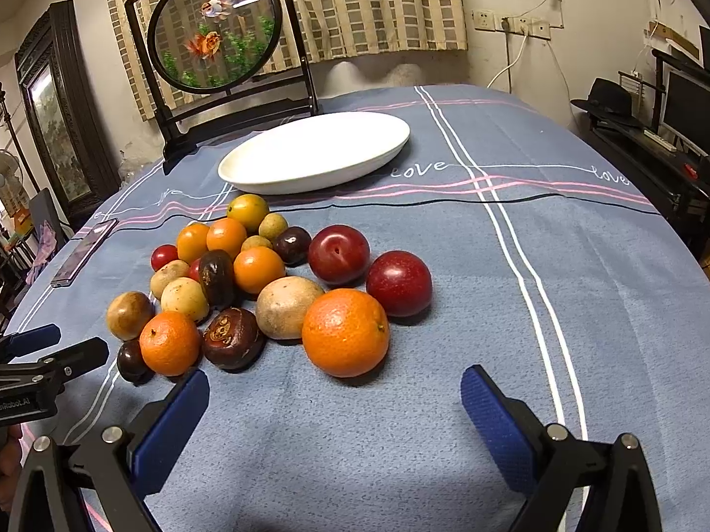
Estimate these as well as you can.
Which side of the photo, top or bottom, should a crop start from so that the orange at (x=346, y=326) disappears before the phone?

bottom

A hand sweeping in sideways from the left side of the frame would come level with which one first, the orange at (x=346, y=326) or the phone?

the phone

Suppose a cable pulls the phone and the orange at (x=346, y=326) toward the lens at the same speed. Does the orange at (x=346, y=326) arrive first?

yes

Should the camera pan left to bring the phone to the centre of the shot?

yes

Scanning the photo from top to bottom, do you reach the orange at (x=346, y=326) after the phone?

yes

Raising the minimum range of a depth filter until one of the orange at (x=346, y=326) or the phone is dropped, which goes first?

the orange

